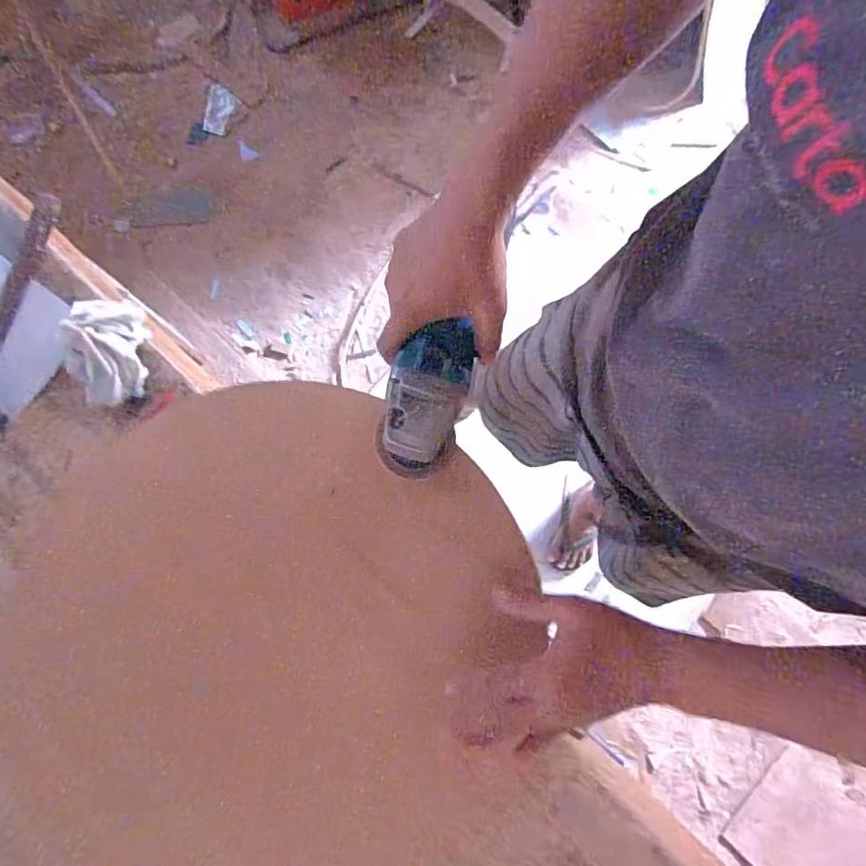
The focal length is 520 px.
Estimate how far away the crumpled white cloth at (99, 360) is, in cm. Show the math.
Endpoints: (104, 300), (104, 407)
Actual size ≈ 11.5 cm
Apparent size = 407 - 300 = 107 px
Distance = focal length × actual size / apparent size = 520 × 11.5 / 107 = 55.9 cm
